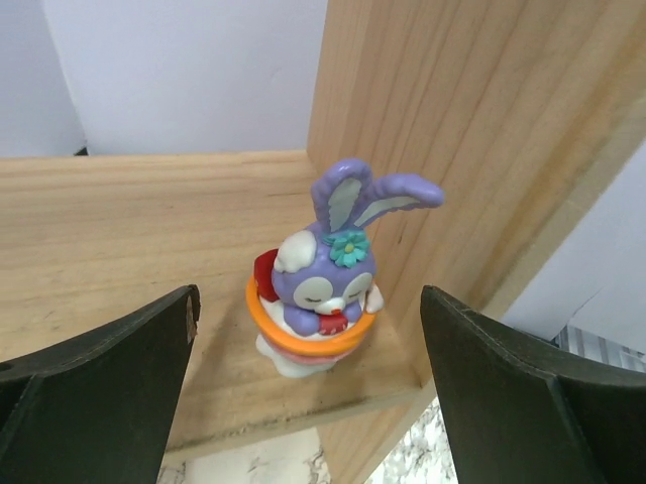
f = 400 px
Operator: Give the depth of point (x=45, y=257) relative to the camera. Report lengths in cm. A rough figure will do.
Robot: The camera is separated from point (x=45, y=257) by 20 centimetres.
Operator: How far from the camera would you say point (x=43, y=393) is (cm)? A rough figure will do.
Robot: The depth of point (x=43, y=393) is 7 centimetres.
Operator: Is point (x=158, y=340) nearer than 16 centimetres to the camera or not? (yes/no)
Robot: yes
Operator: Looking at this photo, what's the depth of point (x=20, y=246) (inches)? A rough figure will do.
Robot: Point (x=20, y=246) appears at a camera distance of 8 inches.
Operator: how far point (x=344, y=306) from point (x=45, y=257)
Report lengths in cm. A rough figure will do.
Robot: The estimated distance from point (x=45, y=257) to point (x=344, y=306) is 16 centimetres.
